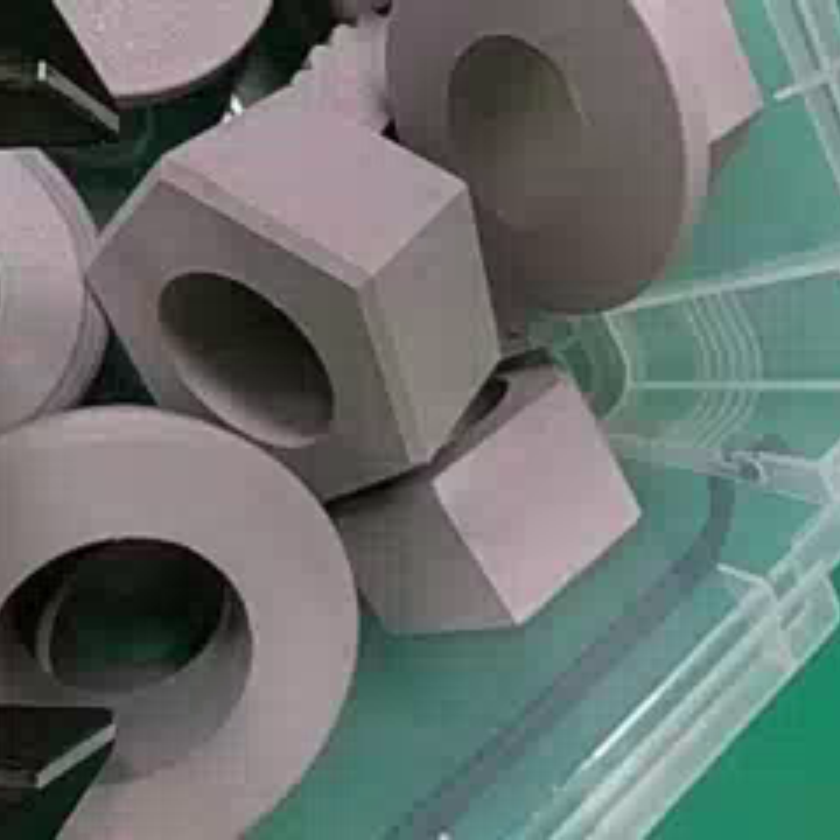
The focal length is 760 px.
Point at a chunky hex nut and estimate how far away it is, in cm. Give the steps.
Pixel: (288, 285)
Edge pixels: (136, 193), (477, 387)
Apparent span = √((477 − 136)² + (387 − 193)²) = 392 px
Real span ≈ 8.9 cm
Depth = focal length × real span / apparent span = 760 × 8.9 / 392 = 17.3 cm
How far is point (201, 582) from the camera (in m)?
0.22
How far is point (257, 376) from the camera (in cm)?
20.3
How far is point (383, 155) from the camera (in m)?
0.17
